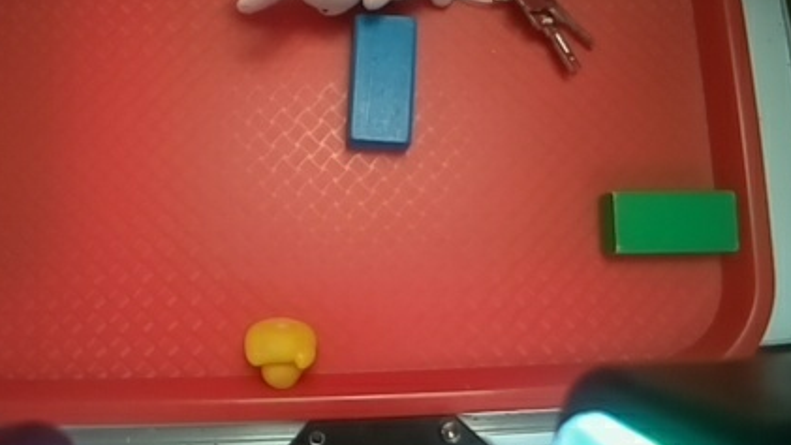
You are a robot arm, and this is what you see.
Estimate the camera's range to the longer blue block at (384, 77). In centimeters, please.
roughly 28.8 centimeters
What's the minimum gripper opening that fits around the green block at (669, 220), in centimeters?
roughly 3.1 centimeters
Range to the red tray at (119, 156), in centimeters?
roughly 29.7 centimeters
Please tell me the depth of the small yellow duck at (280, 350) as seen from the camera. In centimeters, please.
roughly 27.4 centimeters
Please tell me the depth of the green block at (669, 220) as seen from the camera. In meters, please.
roughly 0.283 meters
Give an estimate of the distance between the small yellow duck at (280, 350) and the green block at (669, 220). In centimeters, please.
roughly 18.9 centimeters
